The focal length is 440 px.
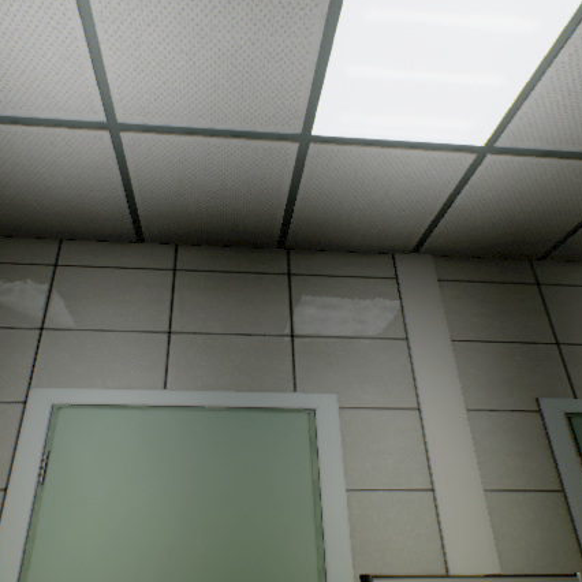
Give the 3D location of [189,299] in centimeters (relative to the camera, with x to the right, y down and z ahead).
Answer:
(-71, 7, 294)

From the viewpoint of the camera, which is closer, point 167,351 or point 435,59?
point 435,59

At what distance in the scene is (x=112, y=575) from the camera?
6.65 ft

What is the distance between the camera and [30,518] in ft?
6.88

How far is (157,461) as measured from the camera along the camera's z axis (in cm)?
235

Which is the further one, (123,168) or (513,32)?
(123,168)

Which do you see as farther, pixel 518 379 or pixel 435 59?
pixel 518 379

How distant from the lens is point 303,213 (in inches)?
116

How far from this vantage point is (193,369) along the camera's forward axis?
270 cm

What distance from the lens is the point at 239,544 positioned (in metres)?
2.20

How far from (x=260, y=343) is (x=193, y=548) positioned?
1.27 metres

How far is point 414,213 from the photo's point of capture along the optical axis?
9.90 feet

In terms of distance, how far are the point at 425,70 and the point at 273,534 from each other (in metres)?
2.42

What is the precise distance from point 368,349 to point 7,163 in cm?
246

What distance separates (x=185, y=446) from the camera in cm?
242

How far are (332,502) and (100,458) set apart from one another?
1.34 metres

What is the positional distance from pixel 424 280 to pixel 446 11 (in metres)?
1.75

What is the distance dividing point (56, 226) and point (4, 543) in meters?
1.94

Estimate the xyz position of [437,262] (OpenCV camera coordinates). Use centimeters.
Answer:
(108, -19, 344)

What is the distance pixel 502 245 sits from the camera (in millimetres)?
3383

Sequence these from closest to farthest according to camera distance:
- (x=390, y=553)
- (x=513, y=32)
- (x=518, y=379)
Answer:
(x=513, y=32), (x=390, y=553), (x=518, y=379)

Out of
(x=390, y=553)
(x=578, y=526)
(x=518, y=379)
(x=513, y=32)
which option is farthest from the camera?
(x=518, y=379)

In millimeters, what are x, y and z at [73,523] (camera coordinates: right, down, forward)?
(-1160, 1238, 2113)
